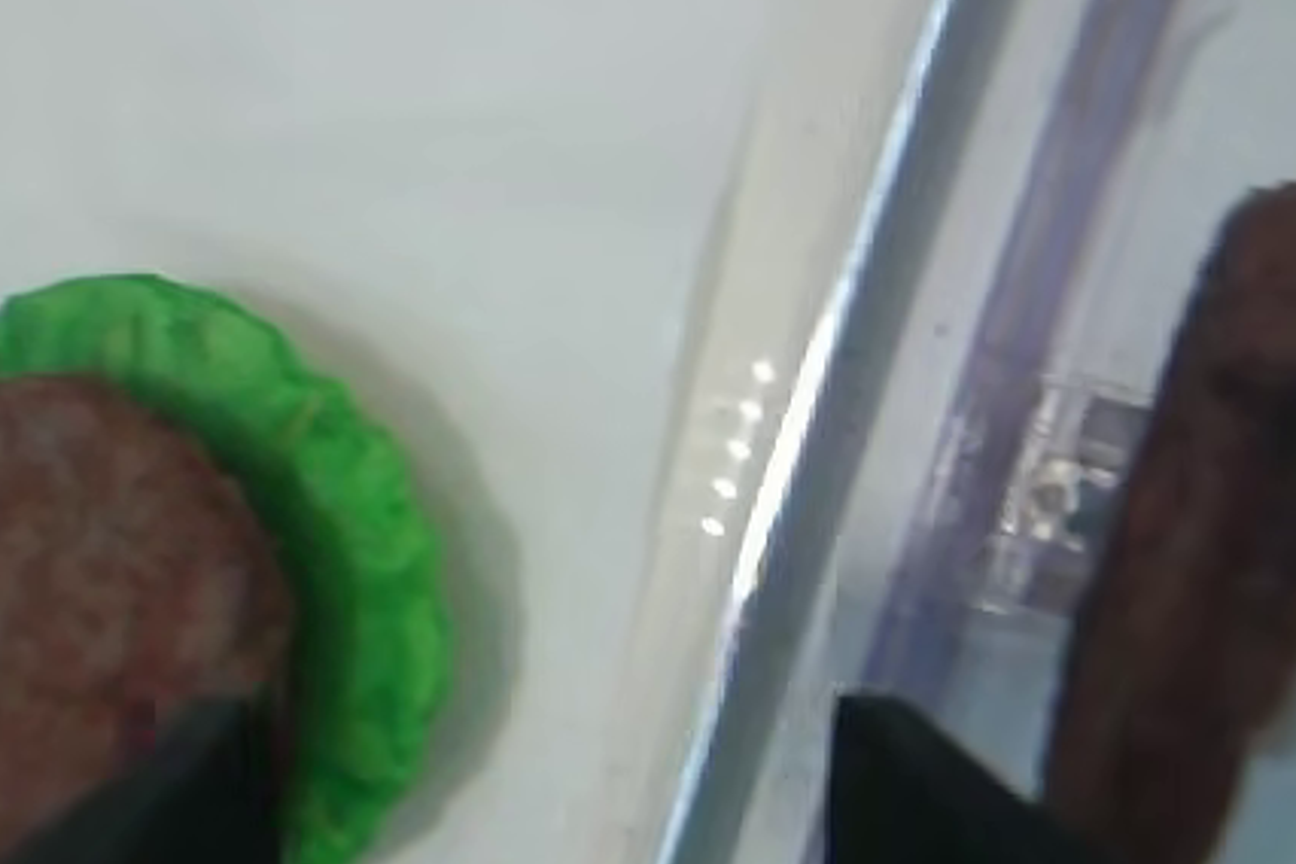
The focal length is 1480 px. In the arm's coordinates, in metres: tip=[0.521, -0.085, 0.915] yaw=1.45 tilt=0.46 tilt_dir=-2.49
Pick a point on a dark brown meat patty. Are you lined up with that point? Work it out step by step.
Dark brown meat patty: pixel (47, 573)
Spot straight below the gripper: (792, 603)
Error right in the picture ≈ -0.106 m
Error up in the picture ≈ 0.005 m
Picture right, in the arm's axes = (cos(yaw), sin(yaw)) = (cos(1.45), sin(1.45)) = (0.121, 0.993)
Picture up, in the arm's axes = (-sin(yaw), cos(yaw)) = (-0.993, 0.121)
Move = error right × picture right + error up × picture up = -0.106 × (0.121, 0.993) + 0.005 × (-0.993, 0.121) = (-0.018, -0.105) m
New position = tip + move = (0.521, -0.085) + (-0.018, -0.105) = (0.503, -0.190) m
Length of the move = √((-0.018)² + (-0.105)²) = 0.107 m
Lined up (within 0.02 m)? 0.107 ≥ 0.02, so no
